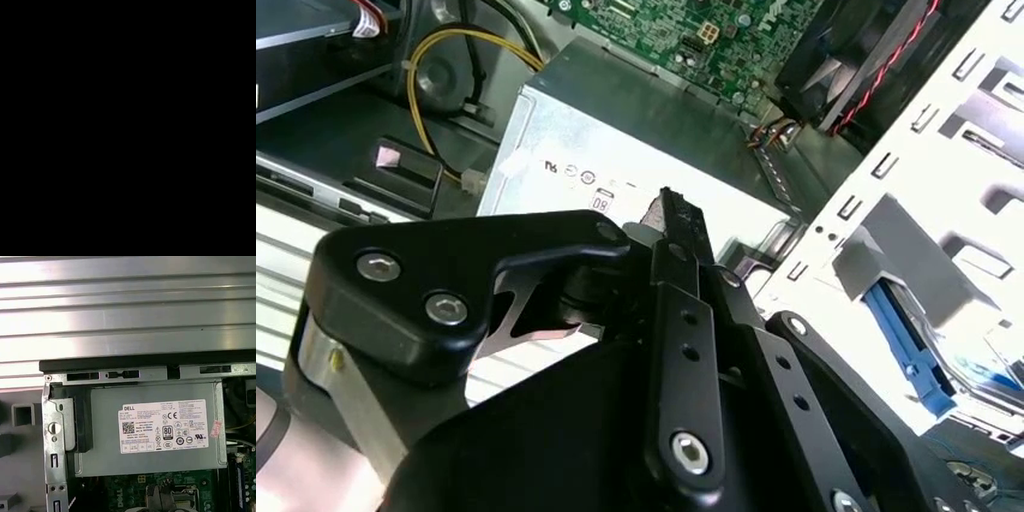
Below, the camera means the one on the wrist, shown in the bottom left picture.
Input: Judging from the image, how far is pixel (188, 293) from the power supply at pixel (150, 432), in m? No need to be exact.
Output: It's about 0.26 m.
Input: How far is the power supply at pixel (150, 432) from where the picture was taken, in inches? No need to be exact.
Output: The camera is 9 in from the power supply at pixel (150, 432).
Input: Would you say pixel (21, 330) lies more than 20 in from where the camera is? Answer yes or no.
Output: no
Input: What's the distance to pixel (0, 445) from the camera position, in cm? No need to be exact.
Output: The depth is 35 cm.
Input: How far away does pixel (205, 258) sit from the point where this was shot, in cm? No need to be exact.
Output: About 39 cm.
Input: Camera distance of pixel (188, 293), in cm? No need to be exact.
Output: Maybe 39 cm.
